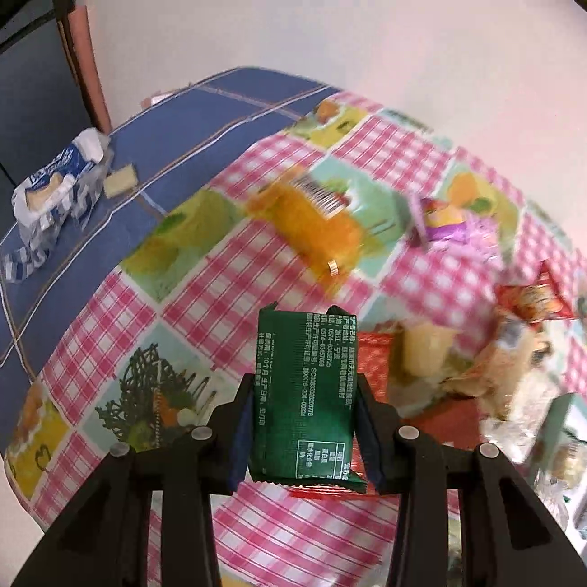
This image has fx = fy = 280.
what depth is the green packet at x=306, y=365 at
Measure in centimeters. About 10.2 cm
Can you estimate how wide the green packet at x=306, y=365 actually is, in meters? About 0.038 m
